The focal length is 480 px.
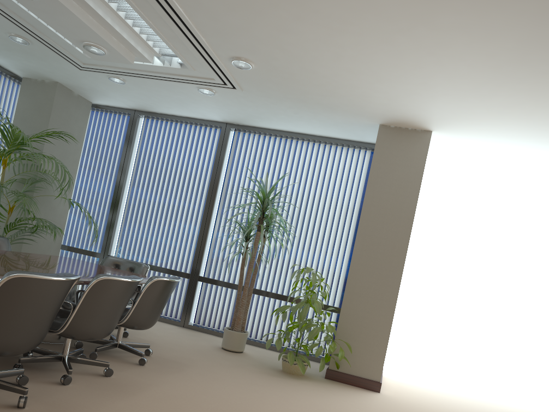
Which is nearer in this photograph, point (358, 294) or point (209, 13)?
point (209, 13)

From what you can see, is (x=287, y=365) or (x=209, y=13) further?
(x=287, y=365)

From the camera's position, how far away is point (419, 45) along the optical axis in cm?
380

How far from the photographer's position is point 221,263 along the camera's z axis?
702cm

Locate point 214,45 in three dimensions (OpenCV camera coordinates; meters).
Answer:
(-0.56, -1.47, 4.61)

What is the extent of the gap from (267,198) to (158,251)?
2269 mm

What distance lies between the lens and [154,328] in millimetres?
6346

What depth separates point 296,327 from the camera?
18.8 feet

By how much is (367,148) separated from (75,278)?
4618mm

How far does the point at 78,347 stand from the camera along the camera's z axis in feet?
14.8

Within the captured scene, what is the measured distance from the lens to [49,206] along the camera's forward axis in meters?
7.09

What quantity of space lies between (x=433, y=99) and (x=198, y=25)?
2272mm

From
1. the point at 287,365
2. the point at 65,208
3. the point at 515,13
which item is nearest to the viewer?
the point at 515,13

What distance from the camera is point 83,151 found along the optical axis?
309 inches

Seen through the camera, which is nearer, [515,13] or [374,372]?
[515,13]

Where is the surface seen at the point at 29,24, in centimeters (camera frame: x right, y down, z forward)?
(-248, -182, 508)

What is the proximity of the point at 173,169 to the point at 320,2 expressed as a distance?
14.4 ft

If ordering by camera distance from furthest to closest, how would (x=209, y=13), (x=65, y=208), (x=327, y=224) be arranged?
(x=65, y=208)
(x=327, y=224)
(x=209, y=13)

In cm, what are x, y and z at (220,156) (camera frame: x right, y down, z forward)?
(-78, -71, 711)

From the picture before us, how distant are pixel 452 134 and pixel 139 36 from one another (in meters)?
3.50

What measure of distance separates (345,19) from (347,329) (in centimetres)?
333

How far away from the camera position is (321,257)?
6649 mm

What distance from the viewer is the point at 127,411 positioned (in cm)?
317
